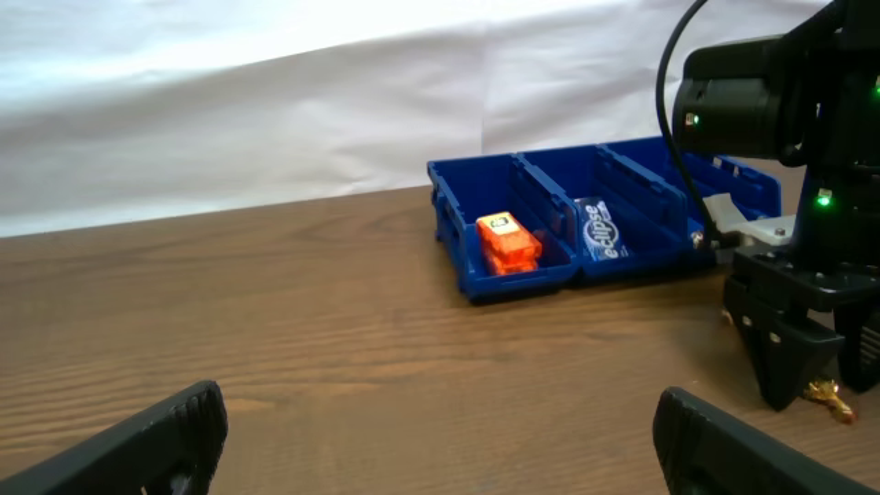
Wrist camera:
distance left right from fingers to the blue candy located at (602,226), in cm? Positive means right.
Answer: 14.3
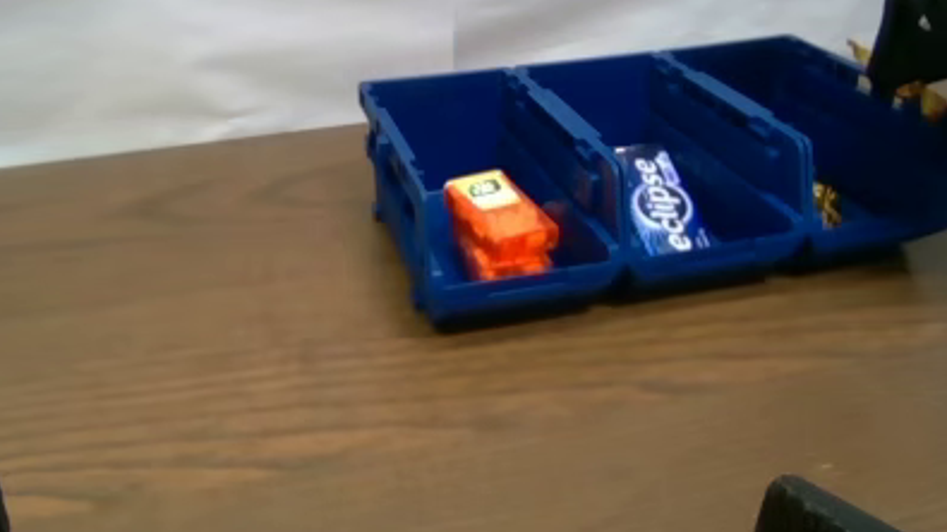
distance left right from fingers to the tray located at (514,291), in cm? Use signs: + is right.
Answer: 5.6
